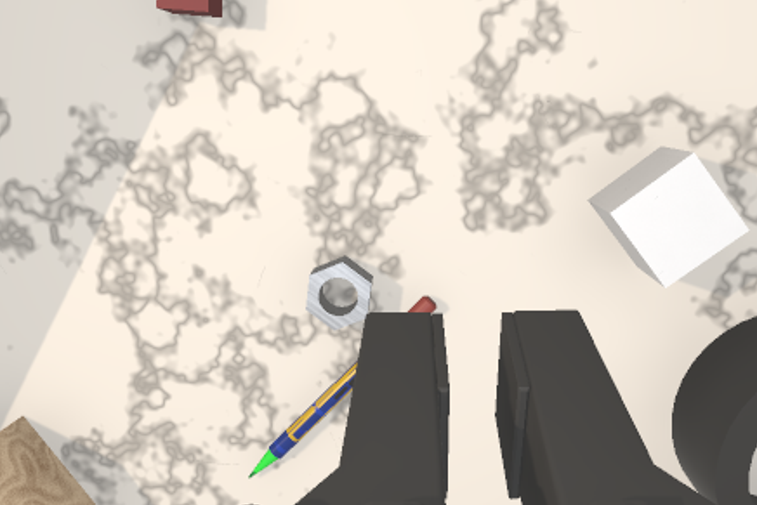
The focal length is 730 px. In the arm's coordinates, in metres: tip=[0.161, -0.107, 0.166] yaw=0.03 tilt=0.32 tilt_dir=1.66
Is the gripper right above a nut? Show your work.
Nut: at (329, 309)
Spot straight below the gripper: (436, 198)
Error right in the picture ~ -0.045 m
Error up in the picture ~ -0.045 m
Picture right, in the arm's axes = (cos(yaw), sin(yaw)) = (cos(0.03), sin(0.03)) = (1.000, 0.030)
Picture up, in the arm's axes = (-sin(yaw), cos(yaw)) = (-0.030, 1.000)
Move = error right * picture right + error up * picture up = -0.045 * (1.000, 0.030) + (-0.045) * (-0.030, 1.000) = (-0.044, -0.046) m
New position = tip + move = (0.161, -0.107) + (-0.044, -0.046) = (0.117, -0.153) m
Length of the move = sqrt((-0.044)**2 + (-0.046)**2) = 0.064 m
Lined up (within 0.02 m)? 0.064 >= 0.02, so no
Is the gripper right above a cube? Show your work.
Cube: at (669, 214)
Spot straight below the gripper: (436, 198)
Error right in the picture ~ 0.084 m
Error up in the picture ~ -0.003 m
Picture right, in the arm's axes = (cos(yaw), sin(yaw)) = (cos(0.03), sin(0.03)) = (1.000, 0.030)
Picture up, in the arm's axes = (-sin(yaw), cos(yaw)) = (-0.030, 1.000)
Move = error right * picture right + error up * picture up = 0.084 * (1.000, 0.030) + (-0.003) * (-0.030, 1.000) = (0.084, 0.000) m
New position = tip + move = (0.161, -0.107) + (0.084, 0.000) = (0.245, -0.107) m
Length of the move = sqrt(0.084**2 + 0.000**2) = 0.084 m
Lined up (within 0.02 m)? 0.084 >= 0.02, so no
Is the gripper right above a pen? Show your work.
Pen: at (322, 405)
Spot straight below the gripper: (436, 198)
Error right in the picture ~ -0.050 m
Error up in the picture ~ -0.089 m
Picture right, in the arm's axes = (cos(yaw), sin(yaw)) = (cos(0.03), sin(0.03)) = (1.000, 0.030)
Picture up, in the arm's axes = (-sin(yaw), cos(yaw)) = (-0.030, 1.000)
Move = error right * picture right + error up * picture up = -0.050 * (1.000, 0.030) + (-0.089) * (-0.030, 1.000) = (-0.047, -0.090) m
New position = tip + move = (0.161, -0.107) + (-0.047, -0.090) = (0.114, -0.197) m
Length of the move = sqrt((-0.047)**2 + (-0.090)**2) = 0.102 m
Lined up (within 0.02 m)? 0.102 >= 0.02, so no
